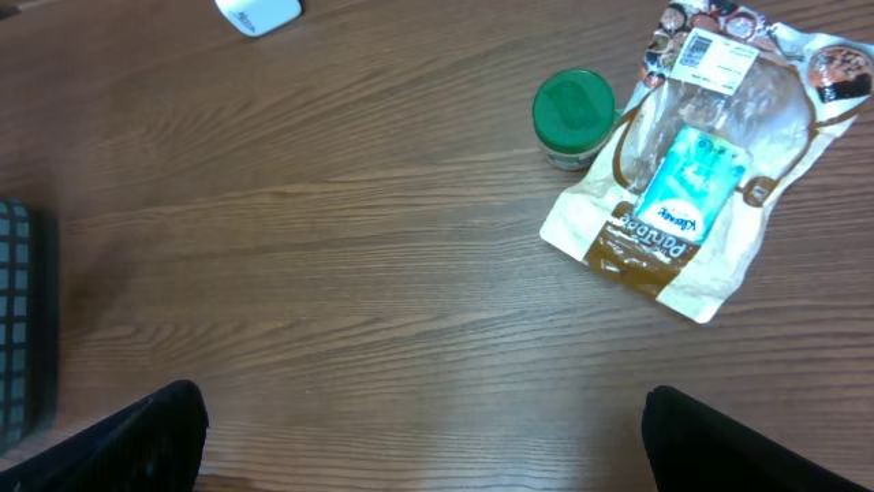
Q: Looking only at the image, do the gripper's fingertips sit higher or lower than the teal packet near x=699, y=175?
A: lower
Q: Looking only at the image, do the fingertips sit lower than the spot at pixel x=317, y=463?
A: no
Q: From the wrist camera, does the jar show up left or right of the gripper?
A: right
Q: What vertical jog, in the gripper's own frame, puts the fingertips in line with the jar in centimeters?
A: 2.8 cm up
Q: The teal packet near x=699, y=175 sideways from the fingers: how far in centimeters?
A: 18.6 cm right
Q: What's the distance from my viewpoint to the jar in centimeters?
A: about 35.5 cm
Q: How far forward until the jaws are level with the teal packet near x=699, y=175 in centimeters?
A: about 23.2 cm
